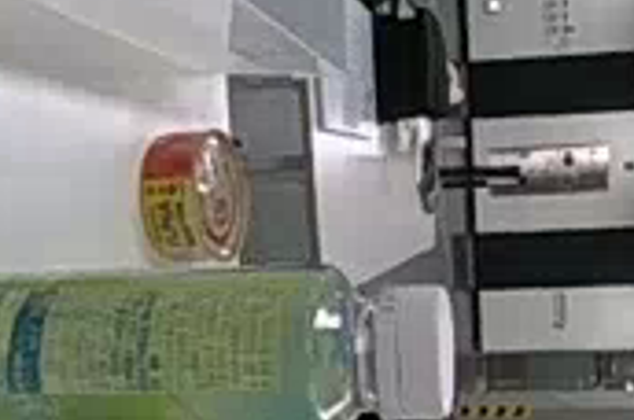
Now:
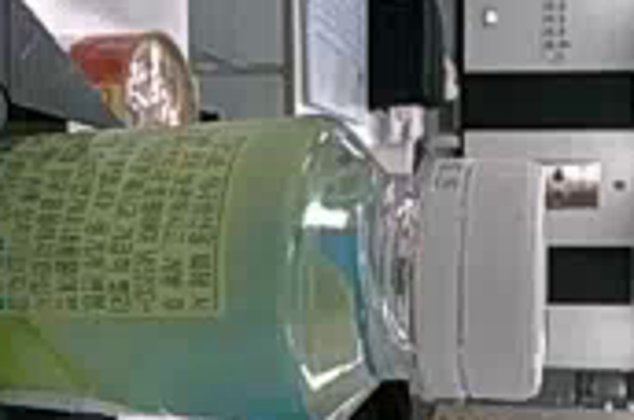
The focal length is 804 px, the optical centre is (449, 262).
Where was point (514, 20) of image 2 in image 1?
[517, 7]
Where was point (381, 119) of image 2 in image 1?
[390, 131]
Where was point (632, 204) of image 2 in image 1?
out of view
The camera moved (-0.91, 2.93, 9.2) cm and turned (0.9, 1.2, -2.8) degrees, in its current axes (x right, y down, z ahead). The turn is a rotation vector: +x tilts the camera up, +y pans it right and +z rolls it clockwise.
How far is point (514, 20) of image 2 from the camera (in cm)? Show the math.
Match in image 1: (517, 7)
Lens distortion: small
Without the rotation = (517, 7) rotated by (-0.9, -1.2, 2.8) degrees = (512, 24)
Shift in y = 24 - 20 = 4 px, too small to triangulate
Depth ≈ 800.1 cm
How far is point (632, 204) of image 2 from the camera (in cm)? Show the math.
Match in image 1: out of view, so can't triangulate
Depth ≈ 798.4 cm
